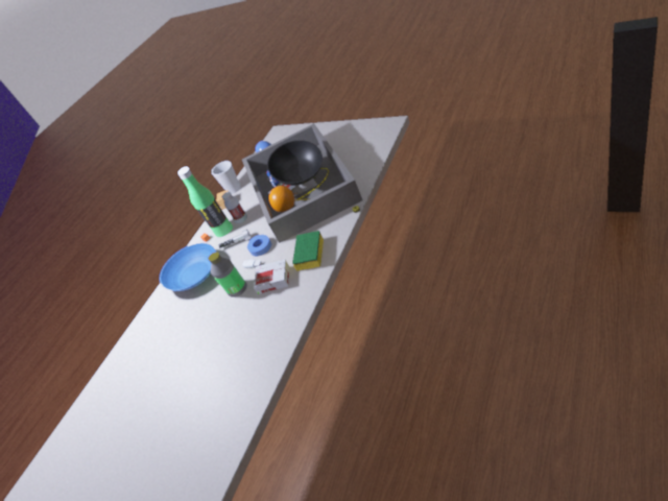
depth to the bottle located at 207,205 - 1.43 m
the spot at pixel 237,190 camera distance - 1.65 m
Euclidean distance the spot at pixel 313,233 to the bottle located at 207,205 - 0.33 m
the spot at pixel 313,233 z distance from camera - 1.33 m
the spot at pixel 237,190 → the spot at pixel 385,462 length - 1.06 m
